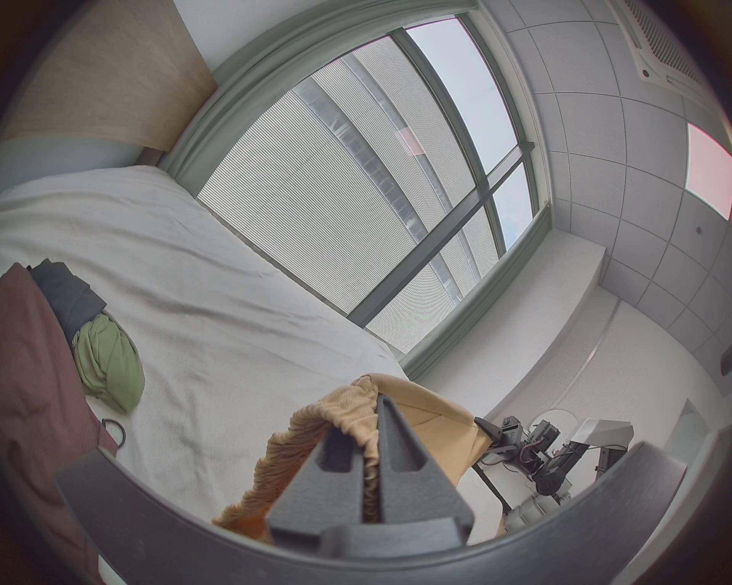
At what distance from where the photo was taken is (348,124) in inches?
37.35

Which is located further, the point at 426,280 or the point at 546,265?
the point at 546,265

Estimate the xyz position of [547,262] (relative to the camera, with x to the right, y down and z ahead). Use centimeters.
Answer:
(218.3, -35.9, 183.8)

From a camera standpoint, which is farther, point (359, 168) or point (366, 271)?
point (366, 271)

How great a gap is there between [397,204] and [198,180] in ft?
3.997

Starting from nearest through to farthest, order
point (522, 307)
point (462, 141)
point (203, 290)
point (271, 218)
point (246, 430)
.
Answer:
point (246, 430)
point (203, 290)
point (271, 218)
point (462, 141)
point (522, 307)

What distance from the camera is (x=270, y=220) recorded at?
1.043 m

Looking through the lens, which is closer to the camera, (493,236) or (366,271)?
(366,271)

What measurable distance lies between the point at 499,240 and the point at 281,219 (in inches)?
83.45

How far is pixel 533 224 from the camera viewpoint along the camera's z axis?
177.5cm

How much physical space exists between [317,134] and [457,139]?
1097mm

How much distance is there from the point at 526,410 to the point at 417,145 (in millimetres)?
2988

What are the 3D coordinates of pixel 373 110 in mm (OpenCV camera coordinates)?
(48, -1121, 949)

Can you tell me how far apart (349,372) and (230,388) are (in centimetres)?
51.9

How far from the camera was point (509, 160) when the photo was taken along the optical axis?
1439 millimetres

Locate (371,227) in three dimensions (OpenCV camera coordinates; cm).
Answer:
(3.8, -45.1, 133.7)

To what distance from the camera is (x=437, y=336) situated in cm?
185.2

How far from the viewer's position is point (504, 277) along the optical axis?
1906 millimetres

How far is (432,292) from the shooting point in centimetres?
173.9

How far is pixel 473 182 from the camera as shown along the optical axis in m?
1.508

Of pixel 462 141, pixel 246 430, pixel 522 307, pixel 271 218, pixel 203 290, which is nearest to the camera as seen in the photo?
pixel 246 430

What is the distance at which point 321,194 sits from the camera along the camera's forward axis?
1.096 metres

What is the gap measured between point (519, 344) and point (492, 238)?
112.6 centimetres
